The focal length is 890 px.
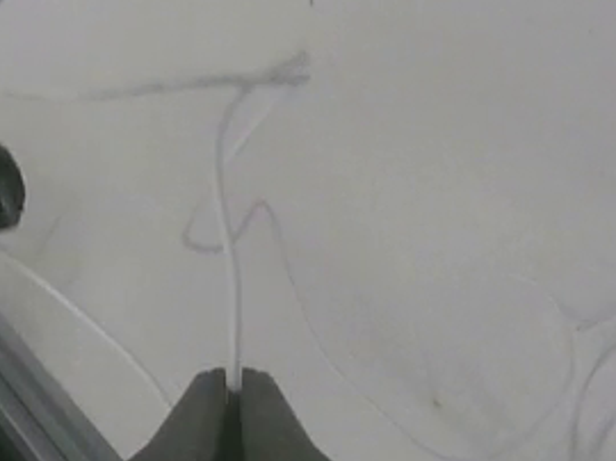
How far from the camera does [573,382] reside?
37.2 cm

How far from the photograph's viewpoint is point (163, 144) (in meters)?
0.548

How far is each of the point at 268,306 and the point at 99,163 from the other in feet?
0.585

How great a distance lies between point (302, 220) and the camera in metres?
0.473

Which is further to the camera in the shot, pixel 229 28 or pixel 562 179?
pixel 229 28

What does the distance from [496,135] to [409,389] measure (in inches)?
4.96

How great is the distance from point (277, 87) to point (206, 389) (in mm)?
398

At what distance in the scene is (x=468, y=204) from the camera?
42.6cm

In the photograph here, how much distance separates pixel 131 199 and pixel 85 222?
0.039m

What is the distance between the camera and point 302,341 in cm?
44.7

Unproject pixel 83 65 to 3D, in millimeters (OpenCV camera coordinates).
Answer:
(-157, -114, 616)

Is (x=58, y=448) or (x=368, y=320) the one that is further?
(x=58, y=448)

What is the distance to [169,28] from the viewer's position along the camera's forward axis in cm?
58.1

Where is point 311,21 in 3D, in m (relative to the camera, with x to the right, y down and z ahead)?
(0.001, -0.118, 0.519)

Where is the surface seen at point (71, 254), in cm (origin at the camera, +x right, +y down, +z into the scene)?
(-15.1, 1.5, 55.8)

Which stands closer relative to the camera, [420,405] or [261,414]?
[261,414]

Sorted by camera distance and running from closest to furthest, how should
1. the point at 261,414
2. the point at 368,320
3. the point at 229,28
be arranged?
the point at 261,414 → the point at 368,320 → the point at 229,28

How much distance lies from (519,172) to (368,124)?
0.291 ft

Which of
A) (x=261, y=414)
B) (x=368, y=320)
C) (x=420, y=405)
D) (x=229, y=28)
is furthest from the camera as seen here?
(x=229, y=28)

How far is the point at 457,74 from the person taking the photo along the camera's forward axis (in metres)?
0.455

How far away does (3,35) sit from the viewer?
26.97 inches

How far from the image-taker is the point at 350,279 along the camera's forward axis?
0.445 meters

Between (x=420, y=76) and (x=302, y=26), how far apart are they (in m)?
0.090
